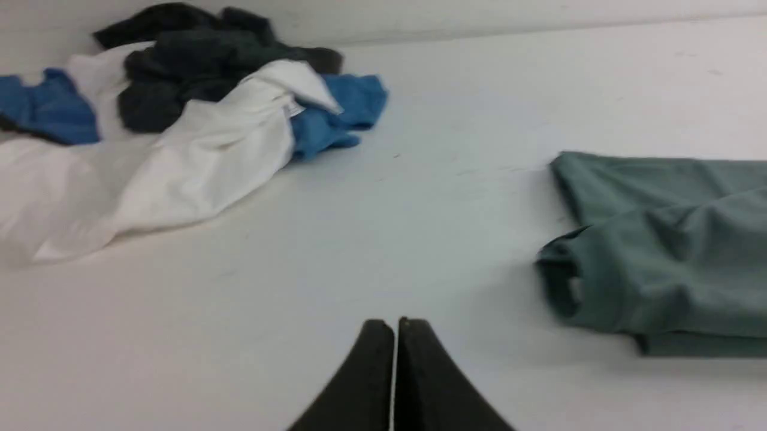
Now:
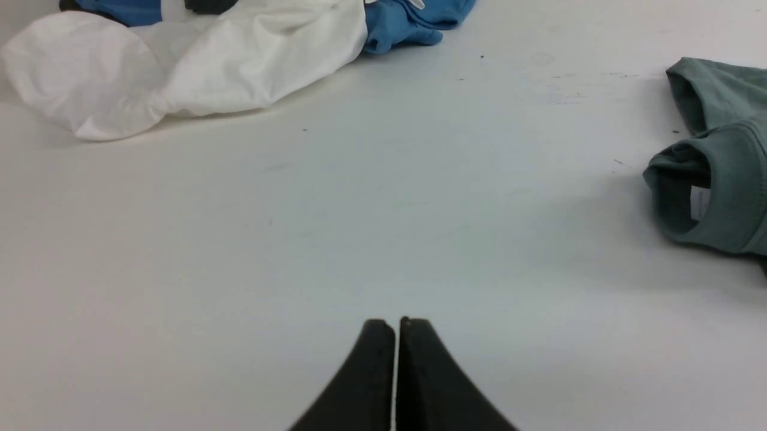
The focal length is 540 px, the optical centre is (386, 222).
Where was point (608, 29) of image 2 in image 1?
[501, 123]
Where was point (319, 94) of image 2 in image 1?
[256, 201]
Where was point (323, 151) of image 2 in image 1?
[265, 257]
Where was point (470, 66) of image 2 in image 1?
[388, 165]
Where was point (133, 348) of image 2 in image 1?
out of view
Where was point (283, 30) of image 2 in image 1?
[217, 147]
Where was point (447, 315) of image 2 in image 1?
hidden
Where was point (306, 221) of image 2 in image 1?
[255, 329]
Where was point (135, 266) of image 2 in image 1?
[100, 389]
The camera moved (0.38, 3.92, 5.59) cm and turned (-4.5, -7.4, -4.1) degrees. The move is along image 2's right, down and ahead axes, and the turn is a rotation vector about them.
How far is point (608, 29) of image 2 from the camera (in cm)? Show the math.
Same point in image 1: (501, 123)
Lens distortion: small
Corrected for the turn = (501, 123) rotated by (4.5, 7.4, 4.1) degrees = (588, 85)
Shift in y = 85 - 29 = 56 px
Pixels from centre = 85 - 222 = -137 px
Depth = (focal length · move down - pixels from centre · move ahead) / shift = (540 · 3.92 - (-137) · 5.59) / 56 = (2116.8 - (-765.83)) / 56 = 2882.63 / 56 = 51.5 cm
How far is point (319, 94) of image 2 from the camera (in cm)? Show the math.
Same point in image 1: (256, 201)
Lens distortion: small
Corrected for the turn = (256, 201) rotated by (4.5, 7.4, 4.1) degrees = (331, 153)
Shift in y = 153 - 94 = 59 px
Pixels from centre = 153 - 222 = -69 px
Depth = (focal length · move down - pixels from centre · move ahead) / shift = (540 · 3.92 - (-69) · 5.59) / 59 = (2116.8 - (-385.71)) / 59 = 2502.51 / 59 = 42.4 cm
